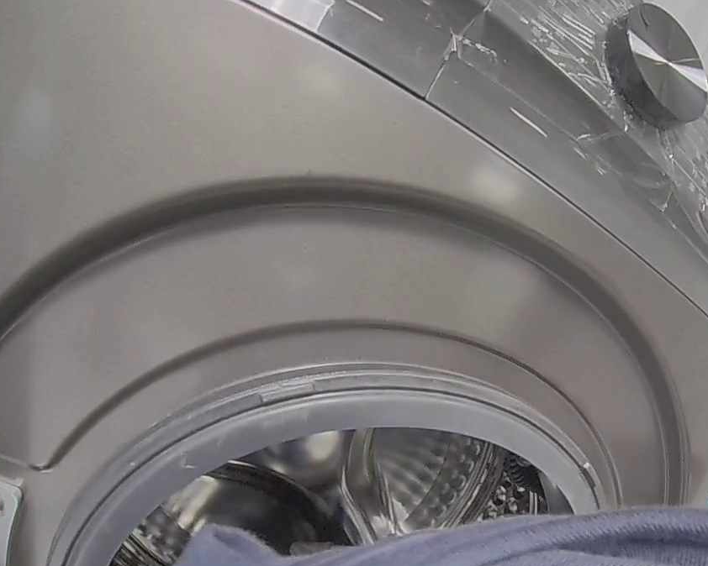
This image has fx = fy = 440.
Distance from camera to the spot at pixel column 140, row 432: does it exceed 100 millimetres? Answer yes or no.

yes

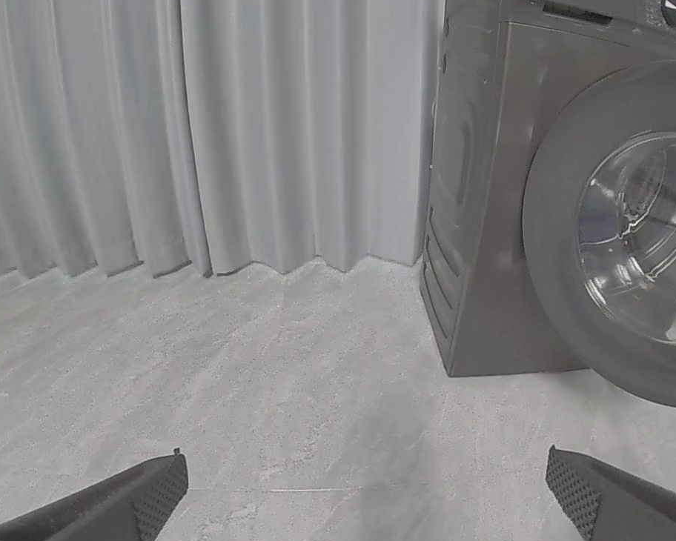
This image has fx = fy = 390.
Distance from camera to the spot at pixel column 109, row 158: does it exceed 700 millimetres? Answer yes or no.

yes

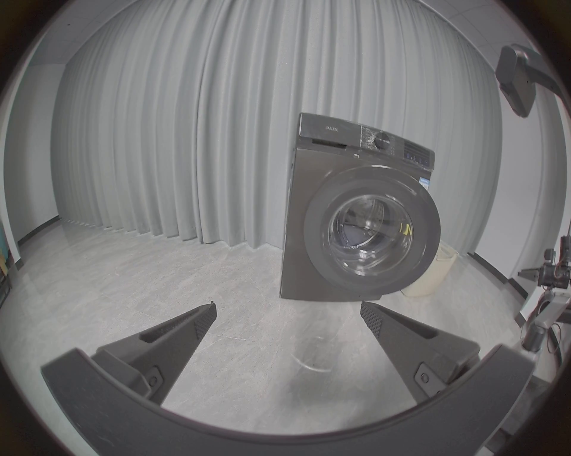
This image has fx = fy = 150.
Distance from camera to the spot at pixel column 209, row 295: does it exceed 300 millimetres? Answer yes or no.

yes

